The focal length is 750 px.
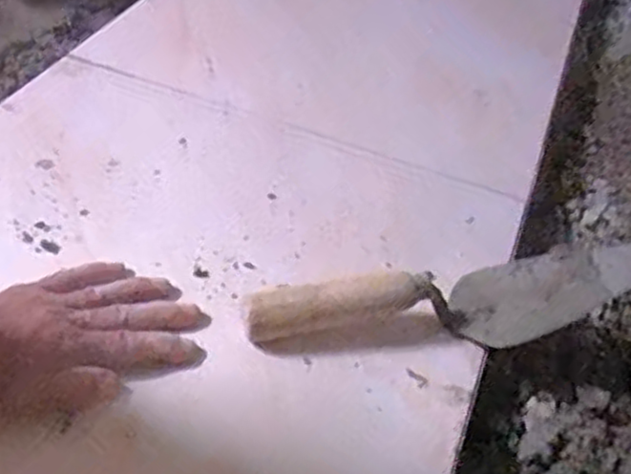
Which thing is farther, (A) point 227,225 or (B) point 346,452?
(A) point 227,225

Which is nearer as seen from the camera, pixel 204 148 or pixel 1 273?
pixel 1 273

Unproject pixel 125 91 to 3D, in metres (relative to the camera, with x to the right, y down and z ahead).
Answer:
(-0.201, -0.154, 0.786)

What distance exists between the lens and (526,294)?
58.1cm

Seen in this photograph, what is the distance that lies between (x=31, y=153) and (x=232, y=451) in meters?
0.35

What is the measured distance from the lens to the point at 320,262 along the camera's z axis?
620 millimetres

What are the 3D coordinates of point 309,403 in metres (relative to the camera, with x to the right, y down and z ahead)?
(-0.004, 0.114, 0.516)

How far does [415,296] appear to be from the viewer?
0.55 meters

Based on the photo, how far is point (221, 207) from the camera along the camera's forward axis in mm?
661

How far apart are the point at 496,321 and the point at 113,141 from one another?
0.38m

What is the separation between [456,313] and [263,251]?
0.16 meters

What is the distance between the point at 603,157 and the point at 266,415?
0.61 m

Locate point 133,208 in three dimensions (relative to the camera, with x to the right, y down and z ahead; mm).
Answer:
(-157, -24, 641)

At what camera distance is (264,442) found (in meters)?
0.49

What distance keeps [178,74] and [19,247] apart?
314 millimetres

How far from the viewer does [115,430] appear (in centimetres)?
47.0

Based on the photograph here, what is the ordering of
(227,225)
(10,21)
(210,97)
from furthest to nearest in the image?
(10,21) → (210,97) → (227,225)

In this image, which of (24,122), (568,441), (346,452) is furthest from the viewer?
(24,122)

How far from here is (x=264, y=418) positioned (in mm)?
504

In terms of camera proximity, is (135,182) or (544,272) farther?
(135,182)

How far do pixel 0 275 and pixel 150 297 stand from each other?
0.12 m

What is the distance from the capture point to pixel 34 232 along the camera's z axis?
23.66 inches

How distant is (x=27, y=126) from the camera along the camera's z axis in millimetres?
711
